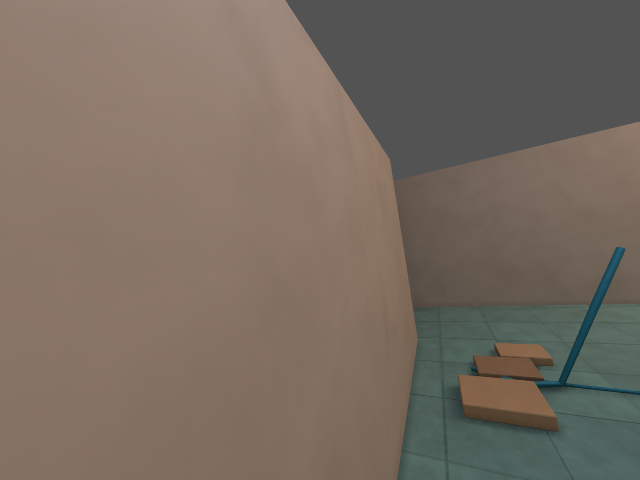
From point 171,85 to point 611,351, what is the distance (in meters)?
2.87

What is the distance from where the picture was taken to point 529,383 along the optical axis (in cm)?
140.8

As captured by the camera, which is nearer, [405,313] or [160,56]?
[160,56]

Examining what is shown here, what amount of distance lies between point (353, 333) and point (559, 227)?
3.16 metres

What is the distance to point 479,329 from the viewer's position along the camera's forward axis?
2.38 meters

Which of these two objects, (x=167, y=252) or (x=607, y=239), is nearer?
(x=167, y=252)

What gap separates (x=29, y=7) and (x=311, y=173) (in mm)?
543

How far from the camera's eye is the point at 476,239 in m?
3.00

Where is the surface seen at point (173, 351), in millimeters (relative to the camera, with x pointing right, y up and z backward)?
(-176, -134, -288)

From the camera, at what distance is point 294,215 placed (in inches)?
23.04

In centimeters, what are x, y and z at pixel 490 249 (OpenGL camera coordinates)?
(208.8, -11.6, -293.9)

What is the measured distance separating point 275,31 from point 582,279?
3683 mm

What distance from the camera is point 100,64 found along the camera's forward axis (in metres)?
0.26

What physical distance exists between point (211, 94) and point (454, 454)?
1657 mm

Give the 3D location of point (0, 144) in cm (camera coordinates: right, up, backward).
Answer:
(-25.6, 7.6, -19.2)

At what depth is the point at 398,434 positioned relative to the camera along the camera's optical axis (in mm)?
1180

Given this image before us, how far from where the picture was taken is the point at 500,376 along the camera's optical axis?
157.6 cm

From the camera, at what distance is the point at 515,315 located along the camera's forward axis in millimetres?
2583

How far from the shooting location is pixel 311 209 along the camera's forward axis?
67.3 centimetres

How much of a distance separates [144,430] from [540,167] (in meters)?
3.76

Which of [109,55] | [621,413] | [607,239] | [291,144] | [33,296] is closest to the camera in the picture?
[33,296]

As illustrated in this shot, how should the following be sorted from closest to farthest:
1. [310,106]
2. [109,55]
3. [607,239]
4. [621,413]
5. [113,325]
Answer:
[113,325] → [109,55] → [310,106] → [621,413] → [607,239]
